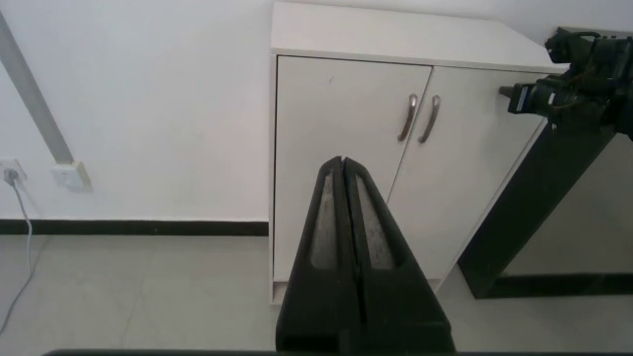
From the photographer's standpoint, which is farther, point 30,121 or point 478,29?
point 30,121

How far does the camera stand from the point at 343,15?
2.073ft

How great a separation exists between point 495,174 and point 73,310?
1.13m

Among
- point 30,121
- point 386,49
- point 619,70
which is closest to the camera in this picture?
point 619,70

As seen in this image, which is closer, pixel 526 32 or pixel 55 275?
pixel 526 32

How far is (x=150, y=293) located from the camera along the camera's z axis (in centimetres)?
95.7

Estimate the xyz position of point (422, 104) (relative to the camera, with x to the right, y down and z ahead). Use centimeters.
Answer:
(17.6, -12.2, 54.8)

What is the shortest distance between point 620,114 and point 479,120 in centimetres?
20.7

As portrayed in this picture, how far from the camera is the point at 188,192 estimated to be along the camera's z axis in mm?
995

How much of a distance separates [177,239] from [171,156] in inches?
13.01

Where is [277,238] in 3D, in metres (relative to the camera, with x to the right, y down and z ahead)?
(-0.087, 0.132, 0.721)

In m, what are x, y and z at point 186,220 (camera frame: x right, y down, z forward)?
(-0.428, 0.138, 1.072)

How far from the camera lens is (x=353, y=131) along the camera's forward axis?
0.57m

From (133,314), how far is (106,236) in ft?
1.02

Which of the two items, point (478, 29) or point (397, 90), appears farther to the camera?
point (478, 29)

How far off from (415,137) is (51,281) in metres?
1.09

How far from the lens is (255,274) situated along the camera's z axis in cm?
103.3

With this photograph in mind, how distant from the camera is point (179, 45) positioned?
2.355ft

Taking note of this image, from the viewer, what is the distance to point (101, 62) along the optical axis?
2.390ft

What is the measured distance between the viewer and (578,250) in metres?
0.92

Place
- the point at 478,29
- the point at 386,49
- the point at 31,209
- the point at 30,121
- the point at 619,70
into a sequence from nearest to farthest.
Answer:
the point at 619,70, the point at 386,49, the point at 478,29, the point at 30,121, the point at 31,209

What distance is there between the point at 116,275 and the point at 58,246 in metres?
0.23

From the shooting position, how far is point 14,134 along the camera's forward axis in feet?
2.73
